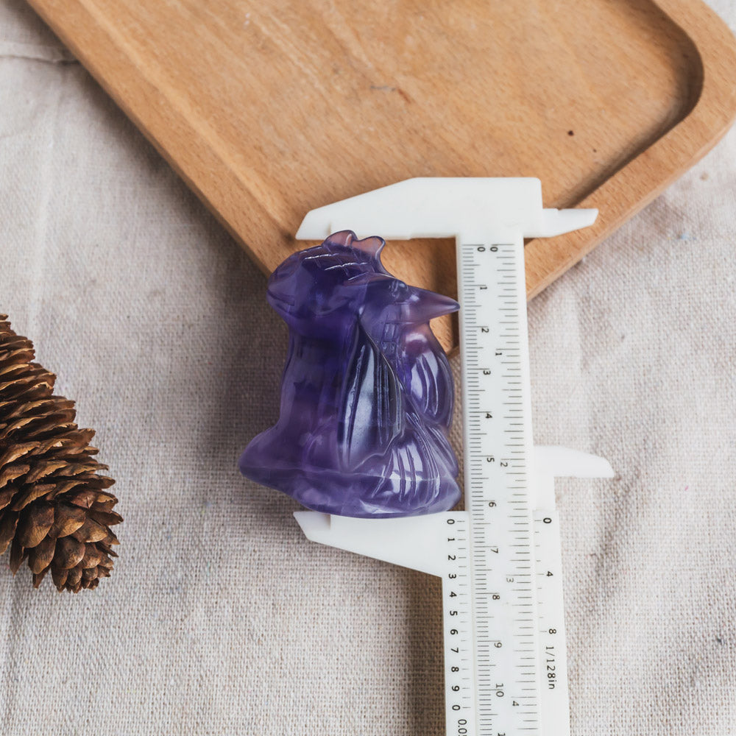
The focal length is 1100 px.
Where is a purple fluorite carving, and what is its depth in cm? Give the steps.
Pixel: (359, 389)
Opposite edges: (341, 232), (372, 517)
Size in the image = sqrt((372 - 341)^2 + (517 - 232)^2) = 287 px
Real size ≈ 6.3 cm
Distance = focal length * real size / size in the image = 1100 * 6.3 / 287 = 24.1 cm
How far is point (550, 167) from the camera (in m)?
0.279
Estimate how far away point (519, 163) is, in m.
0.279
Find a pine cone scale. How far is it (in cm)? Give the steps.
Pixel: (34, 525)
Opposite edges: (20, 545), (48, 503)
Size in the image = sqrt((48 - 20)^2 + (545 - 503)^2) = 50 px
Real size ≈ 1.1 cm
Distance = focal length * real size / size in the image = 1100 * 1.1 / 50 = 24.2 cm
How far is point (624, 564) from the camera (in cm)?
27.2
